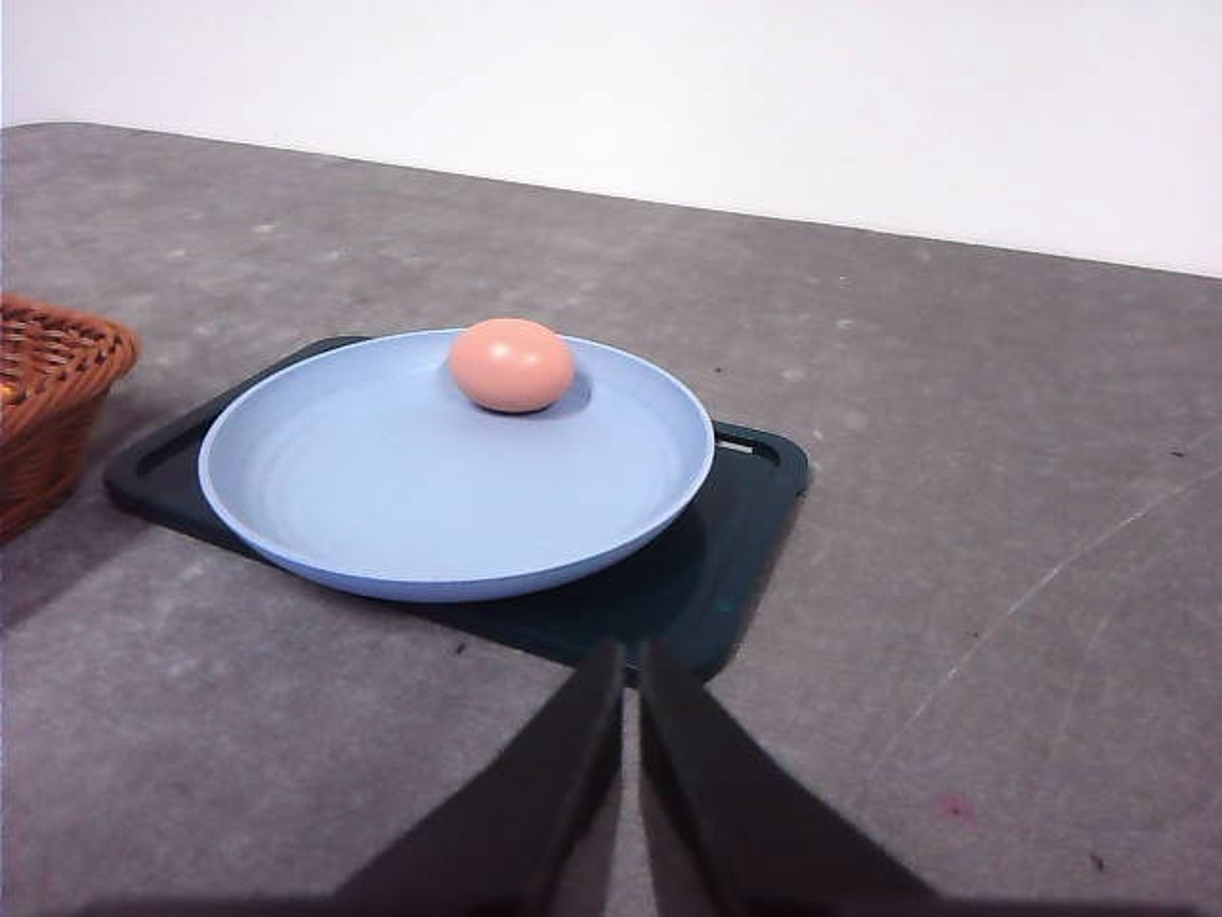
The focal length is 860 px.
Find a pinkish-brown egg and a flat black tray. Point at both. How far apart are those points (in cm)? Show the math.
Pinkish-brown egg: pixel (512, 365), depth ≈ 38.4 cm
Flat black tray: pixel (736, 518), depth ≈ 35.2 cm
Gap across the image ≈ 11.6 cm
Depth gap = 38.4 − 35.2 = 3.2 cm
Total distance = √(gap across the image² + depth gap²) = √(11.6² + 3.2²) = 12.0 cm
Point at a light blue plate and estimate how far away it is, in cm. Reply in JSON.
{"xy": [384, 497], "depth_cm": 34.8}
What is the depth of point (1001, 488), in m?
0.387
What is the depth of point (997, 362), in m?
0.500
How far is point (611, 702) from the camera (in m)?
0.101
